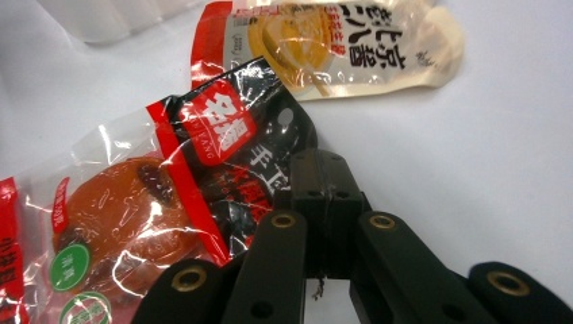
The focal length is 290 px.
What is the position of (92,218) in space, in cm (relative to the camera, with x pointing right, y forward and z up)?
(-7.9, 12.0, -2.3)

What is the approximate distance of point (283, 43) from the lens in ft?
0.56

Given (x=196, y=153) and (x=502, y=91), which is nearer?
(x=196, y=153)

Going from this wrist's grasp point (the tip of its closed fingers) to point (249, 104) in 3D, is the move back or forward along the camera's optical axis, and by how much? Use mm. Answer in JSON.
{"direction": "forward", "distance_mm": 29}

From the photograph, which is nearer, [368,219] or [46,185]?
[368,219]

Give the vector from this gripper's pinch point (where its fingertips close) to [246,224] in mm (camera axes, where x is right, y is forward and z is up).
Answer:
(-23, -8, -14)

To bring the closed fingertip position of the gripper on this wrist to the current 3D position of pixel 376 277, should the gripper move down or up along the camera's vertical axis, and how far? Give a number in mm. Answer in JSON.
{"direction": "down", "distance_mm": 16}

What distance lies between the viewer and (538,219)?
135 millimetres

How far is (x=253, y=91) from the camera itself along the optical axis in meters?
0.14

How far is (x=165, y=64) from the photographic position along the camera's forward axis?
19.4 cm

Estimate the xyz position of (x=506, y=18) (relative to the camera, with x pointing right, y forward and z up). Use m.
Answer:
(0.151, 0.199, 0.099)

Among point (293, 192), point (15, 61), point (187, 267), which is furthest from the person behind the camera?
point (15, 61)

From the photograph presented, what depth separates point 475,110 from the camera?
0.17m

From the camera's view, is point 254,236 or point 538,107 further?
point 538,107

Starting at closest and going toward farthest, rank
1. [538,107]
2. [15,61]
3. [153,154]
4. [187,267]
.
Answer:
[187,267]
[153,154]
[538,107]
[15,61]

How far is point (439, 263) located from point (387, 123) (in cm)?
11.6

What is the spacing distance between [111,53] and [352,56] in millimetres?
162

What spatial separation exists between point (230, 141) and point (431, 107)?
116mm

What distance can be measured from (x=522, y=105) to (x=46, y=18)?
1.089ft

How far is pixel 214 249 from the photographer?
0.10m

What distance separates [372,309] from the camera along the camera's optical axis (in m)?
0.07

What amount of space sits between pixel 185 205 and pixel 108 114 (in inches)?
3.87

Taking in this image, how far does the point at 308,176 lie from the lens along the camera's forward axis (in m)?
0.09

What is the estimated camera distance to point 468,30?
19.6cm

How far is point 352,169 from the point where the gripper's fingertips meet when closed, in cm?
4.7

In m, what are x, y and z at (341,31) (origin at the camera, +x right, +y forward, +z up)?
(0.034, 0.175, 0.079)

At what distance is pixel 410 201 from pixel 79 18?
221 millimetres
